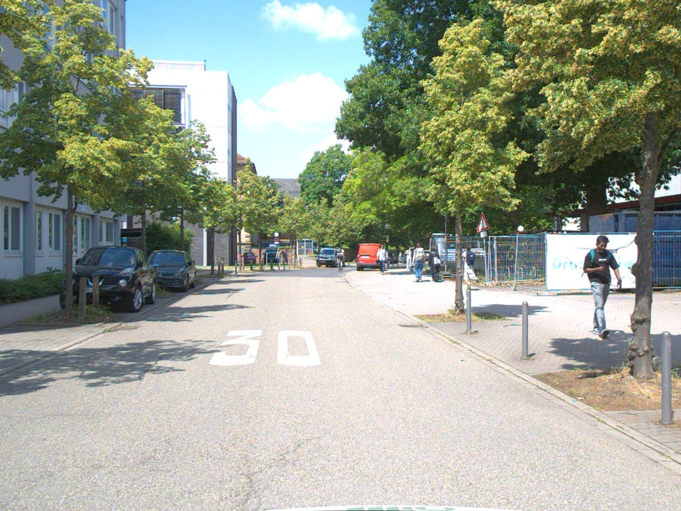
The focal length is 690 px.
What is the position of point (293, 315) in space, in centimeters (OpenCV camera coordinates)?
(-111, 135, 1640)

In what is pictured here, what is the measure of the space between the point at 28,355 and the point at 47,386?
289cm

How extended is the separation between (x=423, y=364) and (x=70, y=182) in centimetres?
837

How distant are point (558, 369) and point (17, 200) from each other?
21.5 meters

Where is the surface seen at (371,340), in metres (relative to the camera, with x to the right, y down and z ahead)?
(0.54, 1.40, 11.92)

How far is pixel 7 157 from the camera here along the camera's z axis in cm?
1489

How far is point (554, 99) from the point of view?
6.53m

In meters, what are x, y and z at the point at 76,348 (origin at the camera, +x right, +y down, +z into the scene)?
(-4.34, 1.45, 11.48)

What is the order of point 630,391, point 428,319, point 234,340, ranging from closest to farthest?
point 630,391, point 234,340, point 428,319

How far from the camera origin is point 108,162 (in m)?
13.9

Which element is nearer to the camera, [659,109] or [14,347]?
[659,109]

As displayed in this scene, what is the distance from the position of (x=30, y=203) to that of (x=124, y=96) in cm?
1252

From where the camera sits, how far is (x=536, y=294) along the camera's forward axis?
894 inches

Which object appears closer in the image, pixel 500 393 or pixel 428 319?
pixel 500 393

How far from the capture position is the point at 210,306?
1946cm

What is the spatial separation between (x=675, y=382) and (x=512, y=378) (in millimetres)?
1874

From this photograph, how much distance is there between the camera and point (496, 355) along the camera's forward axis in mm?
10326

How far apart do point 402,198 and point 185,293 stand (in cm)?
2978

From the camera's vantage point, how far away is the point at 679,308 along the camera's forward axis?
1665 cm

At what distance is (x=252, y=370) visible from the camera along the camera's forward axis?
8671mm

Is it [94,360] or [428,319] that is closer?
[94,360]

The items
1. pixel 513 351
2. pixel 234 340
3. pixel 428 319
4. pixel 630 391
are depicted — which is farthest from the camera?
pixel 428 319

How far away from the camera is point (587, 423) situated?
630 centimetres
